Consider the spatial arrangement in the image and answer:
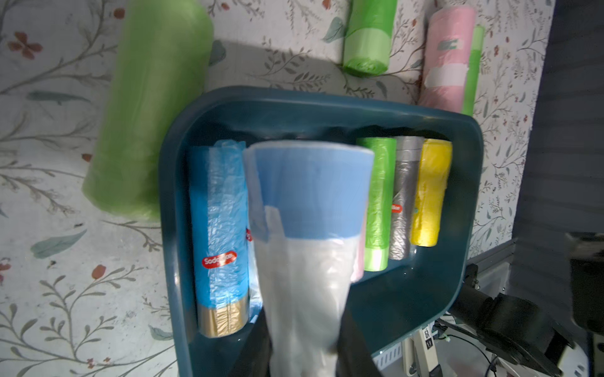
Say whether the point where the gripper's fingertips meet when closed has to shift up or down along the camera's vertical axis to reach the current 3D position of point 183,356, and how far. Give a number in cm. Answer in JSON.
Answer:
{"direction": "down", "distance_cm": 5.0}

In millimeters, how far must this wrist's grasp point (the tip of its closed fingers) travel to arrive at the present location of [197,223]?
102

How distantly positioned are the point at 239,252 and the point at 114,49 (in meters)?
0.165

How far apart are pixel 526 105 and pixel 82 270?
0.751 metres

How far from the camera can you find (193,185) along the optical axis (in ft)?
0.496

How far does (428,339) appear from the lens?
0.342m

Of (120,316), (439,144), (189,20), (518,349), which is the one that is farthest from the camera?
(518,349)

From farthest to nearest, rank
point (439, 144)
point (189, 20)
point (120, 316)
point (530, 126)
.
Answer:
point (530, 126) > point (439, 144) > point (120, 316) > point (189, 20)

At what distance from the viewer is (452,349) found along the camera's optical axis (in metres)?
0.491

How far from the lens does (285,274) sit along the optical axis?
6.7 cm

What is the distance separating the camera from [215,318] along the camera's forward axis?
0.168m

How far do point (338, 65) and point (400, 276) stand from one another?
0.299 m

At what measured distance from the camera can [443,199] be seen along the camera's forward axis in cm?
30.4

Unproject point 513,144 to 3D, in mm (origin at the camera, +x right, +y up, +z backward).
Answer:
(462, 87, -461)

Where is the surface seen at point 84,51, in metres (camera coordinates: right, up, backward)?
(-0.147, 0.087, -0.143)

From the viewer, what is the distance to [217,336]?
0.172 metres

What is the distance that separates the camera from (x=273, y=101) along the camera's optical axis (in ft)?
0.446

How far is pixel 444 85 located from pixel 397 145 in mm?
100

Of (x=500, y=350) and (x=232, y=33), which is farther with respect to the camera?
(x=500, y=350)

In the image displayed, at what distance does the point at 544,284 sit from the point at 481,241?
249 millimetres

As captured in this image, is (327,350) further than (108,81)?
No

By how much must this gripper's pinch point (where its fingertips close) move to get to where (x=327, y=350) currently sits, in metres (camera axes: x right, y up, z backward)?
(0.008, -0.001, 0.025)

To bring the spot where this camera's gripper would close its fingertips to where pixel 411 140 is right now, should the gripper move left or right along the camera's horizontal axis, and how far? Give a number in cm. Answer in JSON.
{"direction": "right", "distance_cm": 12.6}

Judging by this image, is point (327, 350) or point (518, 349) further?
point (518, 349)

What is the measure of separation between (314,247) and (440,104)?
11.39 inches

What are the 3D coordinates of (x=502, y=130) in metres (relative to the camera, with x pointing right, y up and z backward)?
(0.408, 0.109, -0.429)

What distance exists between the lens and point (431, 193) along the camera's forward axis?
277 millimetres
